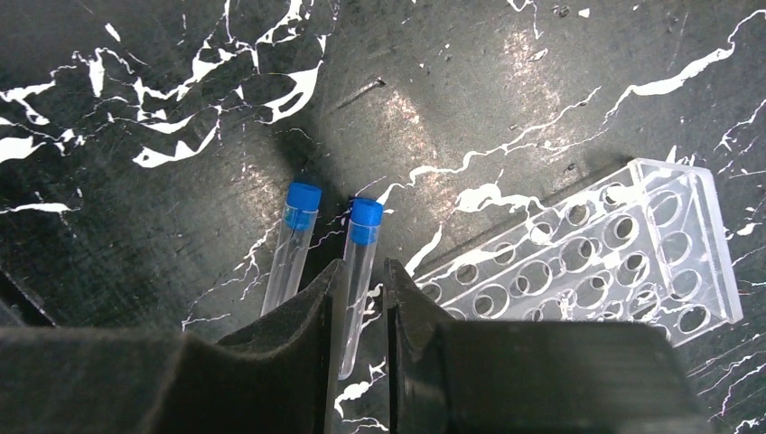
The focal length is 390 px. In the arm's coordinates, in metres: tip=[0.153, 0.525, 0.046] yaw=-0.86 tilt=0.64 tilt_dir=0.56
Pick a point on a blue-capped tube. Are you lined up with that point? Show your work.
Blue-capped tube: pixel (304, 194)
Spot straight below the gripper: (360, 253)
Gap right in the image: about -0.021 m
Gap up in the image: about 0.026 m
Image right, in the arm's axes = (cos(yaw), sin(yaw)) = (cos(-0.86), sin(-0.86)) = (0.652, -0.758)
Image up, in the arm's axes = (-sin(yaw), cos(yaw)) = (0.758, 0.652)
Move = gap right * image right + gap up * image up = -0.021 * (0.652, -0.758) + 0.026 * (0.758, 0.652) = (0.006, 0.033) m
Goal = tip + move = (0.153, 0.525) + (0.006, 0.033) = (0.159, 0.558) m
Distance to move = sqrt(0.006^2 + 0.033^2) = 0.034 m
Lined up (within 0.02 m)? 0.034 >= 0.02, so no
